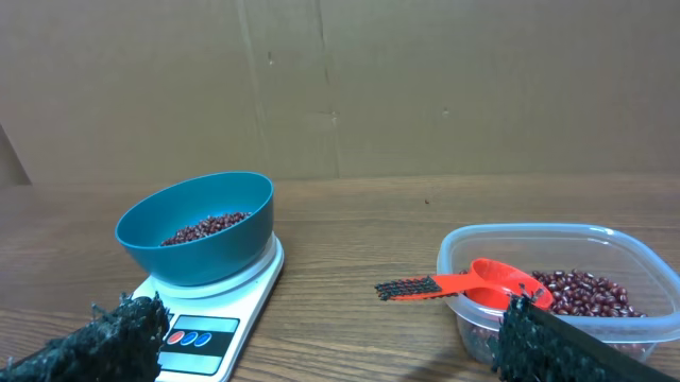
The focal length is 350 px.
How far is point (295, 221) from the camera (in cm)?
52.7
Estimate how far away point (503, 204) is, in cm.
49.2
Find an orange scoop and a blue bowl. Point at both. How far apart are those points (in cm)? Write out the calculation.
Orange scoop: at (504, 277), depth: about 29.8 cm
Blue bowl: at (194, 263), depth: about 31.8 cm
Gap across the image: about 27.7 cm
Depth gap = 31.8 - 29.8 = 2.0 cm
Distance = sqrt(gap across the image^2 + depth gap^2) = sqrt(27.7^2 + 2.0^2) = 27.8 cm
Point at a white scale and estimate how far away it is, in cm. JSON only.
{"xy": [216, 309], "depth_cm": 34.0}
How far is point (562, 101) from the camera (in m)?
0.52
